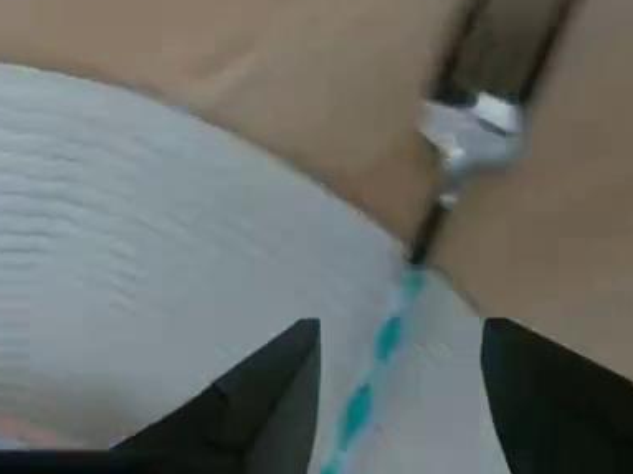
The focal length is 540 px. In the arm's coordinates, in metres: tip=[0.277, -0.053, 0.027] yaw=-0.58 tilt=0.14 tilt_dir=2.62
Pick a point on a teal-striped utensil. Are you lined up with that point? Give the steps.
Teal-striped utensil: pixel (380, 359)
Going straight down, the gripper lands at: (407, 278)
Offset right in the image ~ -0.006 m
Offset up in the image ~ -0.024 m
Image right, in the arm's axes = (cos(yaw), sin(yaw)) = (cos(-0.58), sin(-0.58)) = (0.836, -0.548)
Image up, in the arm's axes = (-sin(yaw), cos(yaw)) = (0.548, 0.836)
Move = offset right * image right + offset up * image up = -0.006 * (0.836, -0.548) + (-0.024) * (0.548, 0.836) = (-0.018, -0.017) m
Goal = tip + move = (0.277, -0.053) + (-0.018, -0.017) = (0.259, -0.070) m
Length of the move = sqrt((-0.018)**2 + (-0.017)**2) = 0.025 m
Lined up (within 0.02 m)? 0.025 >= 0.02, so no
